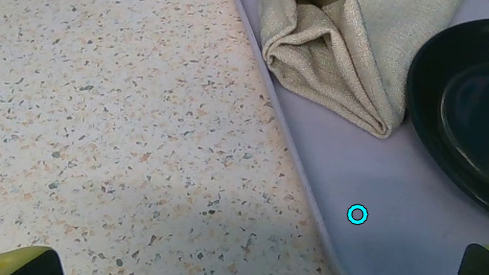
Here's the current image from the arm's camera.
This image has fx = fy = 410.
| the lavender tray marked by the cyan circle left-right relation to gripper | Right |
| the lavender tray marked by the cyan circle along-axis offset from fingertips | 7.4 cm |
